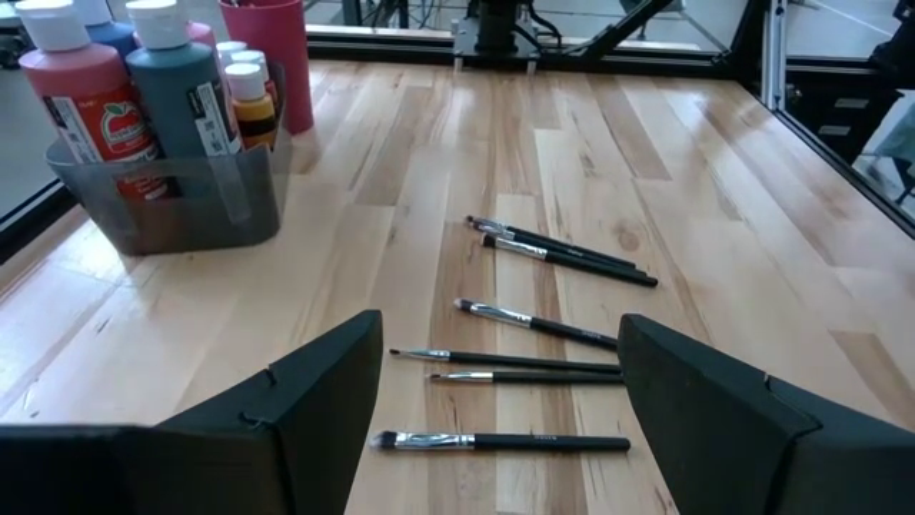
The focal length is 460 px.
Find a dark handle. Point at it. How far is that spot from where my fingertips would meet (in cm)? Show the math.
Where the fingertips would meet: at (503, 343), depth: about 11.0 cm
Dark handle: at (488, 442), depth: about 24.3 cm
Ahead = object depth - fingertip depth = 24.3 - 11.0 = 13.3 cm
Right of the fingertips: about 0.5 cm
Down from the fingertips: about 7.6 cm
Straight-line distance = sqrt(ahead^2 + right^2 + down^2) = sqrt(13.3^2 + 0.5^2 + 7.6^2) = 15.3 cm
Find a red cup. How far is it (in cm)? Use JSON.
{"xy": [265, 23], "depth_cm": 42.9}
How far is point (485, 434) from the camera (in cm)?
25.1
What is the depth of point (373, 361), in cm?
9.7
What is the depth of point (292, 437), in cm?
6.2
